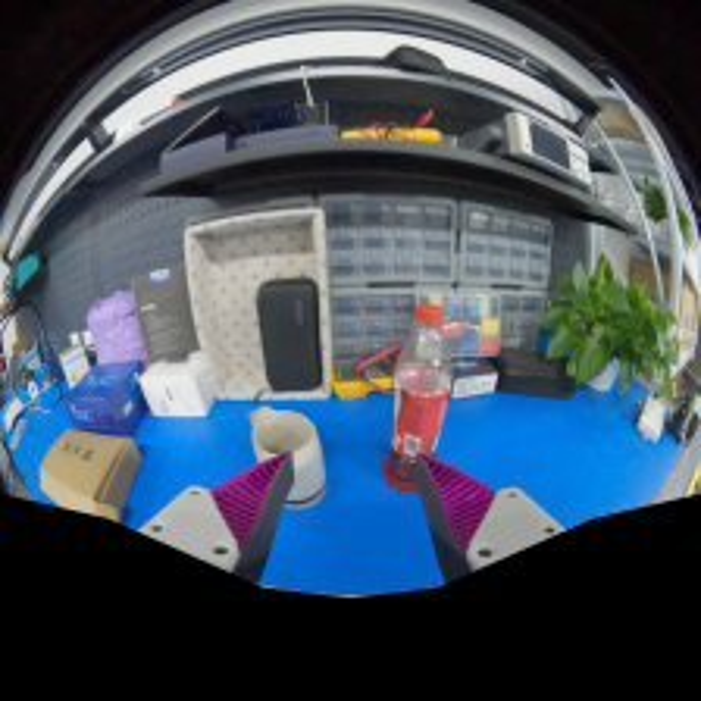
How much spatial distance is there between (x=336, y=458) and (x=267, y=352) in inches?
8.85

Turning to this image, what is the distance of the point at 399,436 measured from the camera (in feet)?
1.024

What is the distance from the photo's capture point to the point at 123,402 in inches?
14.87

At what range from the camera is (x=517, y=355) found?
1.686 ft

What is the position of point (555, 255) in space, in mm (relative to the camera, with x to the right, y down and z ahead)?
(634, -293, 634)

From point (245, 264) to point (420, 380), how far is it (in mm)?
400

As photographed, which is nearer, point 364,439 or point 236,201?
point 364,439

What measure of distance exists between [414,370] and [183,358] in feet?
1.576

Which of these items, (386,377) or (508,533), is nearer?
(508,533)

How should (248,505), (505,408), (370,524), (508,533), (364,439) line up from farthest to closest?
1. (505,408)
2. (364,439)
3. (370,524)
4. (248,505)
5. (508,533)

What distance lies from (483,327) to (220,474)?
1.828 ft

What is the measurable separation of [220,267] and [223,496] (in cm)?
49.3

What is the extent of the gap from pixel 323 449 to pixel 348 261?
1.141 ft

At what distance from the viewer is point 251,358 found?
0.572 m

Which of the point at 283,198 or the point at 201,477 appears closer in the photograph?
the point at 201,477

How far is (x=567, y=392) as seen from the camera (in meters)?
0.454

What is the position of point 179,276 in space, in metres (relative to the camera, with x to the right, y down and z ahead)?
(-0.347, -0.145, 0.457)

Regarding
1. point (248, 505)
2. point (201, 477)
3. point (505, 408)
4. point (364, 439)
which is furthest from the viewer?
point (505, 408)

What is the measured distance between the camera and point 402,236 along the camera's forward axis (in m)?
0.500

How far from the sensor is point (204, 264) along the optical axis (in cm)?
45.2

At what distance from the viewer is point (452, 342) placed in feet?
1.748

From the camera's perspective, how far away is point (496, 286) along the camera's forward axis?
54.5 centimetres

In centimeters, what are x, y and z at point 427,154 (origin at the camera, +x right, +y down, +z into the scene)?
(9.7, -25.2, 27.8)
